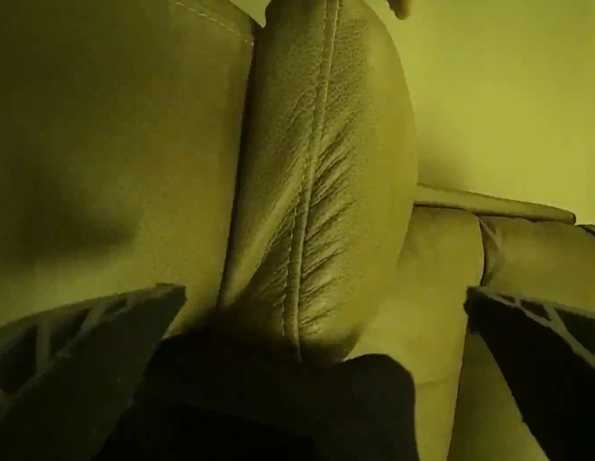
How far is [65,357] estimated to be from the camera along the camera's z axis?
0.236ft

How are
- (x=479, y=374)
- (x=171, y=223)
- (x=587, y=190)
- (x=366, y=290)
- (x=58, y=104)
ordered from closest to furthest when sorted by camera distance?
1. (x=58, y=104)
2. (x=171, y=223)
3. (x=366, y=290)
4. (x=479, y=374)
5. (x=587, y=190)

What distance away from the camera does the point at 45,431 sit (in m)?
0.064

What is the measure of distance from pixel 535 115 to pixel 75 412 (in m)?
1.295

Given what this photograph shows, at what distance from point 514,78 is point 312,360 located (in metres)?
1.209

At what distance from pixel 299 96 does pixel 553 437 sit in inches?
5.37

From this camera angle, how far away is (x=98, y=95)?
0.413ft

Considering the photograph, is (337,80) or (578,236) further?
(578,236)

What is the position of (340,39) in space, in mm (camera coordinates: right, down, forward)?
(17, -78, 169)

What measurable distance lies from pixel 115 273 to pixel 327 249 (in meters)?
0.080

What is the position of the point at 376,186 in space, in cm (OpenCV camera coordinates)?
(3.5, -1.9, 18.8)

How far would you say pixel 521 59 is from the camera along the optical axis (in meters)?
1.113

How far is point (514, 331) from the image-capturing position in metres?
0.094

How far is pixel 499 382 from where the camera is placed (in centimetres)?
65.7

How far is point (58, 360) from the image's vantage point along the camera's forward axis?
7.0 centimetres

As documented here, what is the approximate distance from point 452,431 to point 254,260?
26.31 inches

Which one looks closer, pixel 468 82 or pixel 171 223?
pixel 171 223

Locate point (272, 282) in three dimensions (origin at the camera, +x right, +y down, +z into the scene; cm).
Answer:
(-1.0, 2.2, 17.8)

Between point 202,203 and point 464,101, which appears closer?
point 202,203

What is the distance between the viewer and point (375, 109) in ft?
0.592

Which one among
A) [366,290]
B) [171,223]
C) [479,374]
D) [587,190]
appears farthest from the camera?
[587,190]

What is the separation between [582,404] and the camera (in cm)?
7.1

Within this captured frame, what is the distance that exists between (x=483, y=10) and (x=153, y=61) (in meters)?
1.293
